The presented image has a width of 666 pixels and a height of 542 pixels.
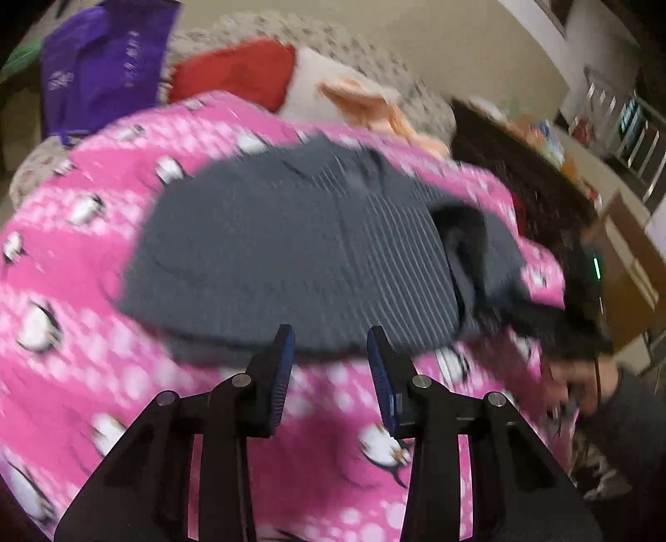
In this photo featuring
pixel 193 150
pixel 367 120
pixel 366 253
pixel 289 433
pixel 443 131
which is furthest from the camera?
pixel 443 131

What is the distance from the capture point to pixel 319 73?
0.641 metres

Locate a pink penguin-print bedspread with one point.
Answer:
(83, 375)

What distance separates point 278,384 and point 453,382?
8.13 inches

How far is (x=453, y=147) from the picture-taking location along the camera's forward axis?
1.147m

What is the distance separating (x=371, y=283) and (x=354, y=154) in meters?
0.235

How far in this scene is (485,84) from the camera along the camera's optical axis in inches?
40.20

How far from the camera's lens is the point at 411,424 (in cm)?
6.4

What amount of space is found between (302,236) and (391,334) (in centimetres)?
10.4

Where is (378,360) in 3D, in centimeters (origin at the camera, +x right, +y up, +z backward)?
(1.9, -3.4, -9.3)

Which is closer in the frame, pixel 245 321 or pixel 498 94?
pixel 245 321

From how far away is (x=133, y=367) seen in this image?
0.437ft

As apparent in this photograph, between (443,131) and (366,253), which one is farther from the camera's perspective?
(443,131)

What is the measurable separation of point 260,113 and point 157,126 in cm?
16.5

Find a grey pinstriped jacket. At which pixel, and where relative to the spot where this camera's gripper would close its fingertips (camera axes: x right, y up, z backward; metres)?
(291,249), offset (-0.029, 0.051, -0.062)

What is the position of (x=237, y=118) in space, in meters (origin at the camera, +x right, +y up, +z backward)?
(-0.133, 0.220, -0.304)

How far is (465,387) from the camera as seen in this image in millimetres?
216

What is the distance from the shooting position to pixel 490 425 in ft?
0.177

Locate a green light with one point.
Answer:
[596,267]

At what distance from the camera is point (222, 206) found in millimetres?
193
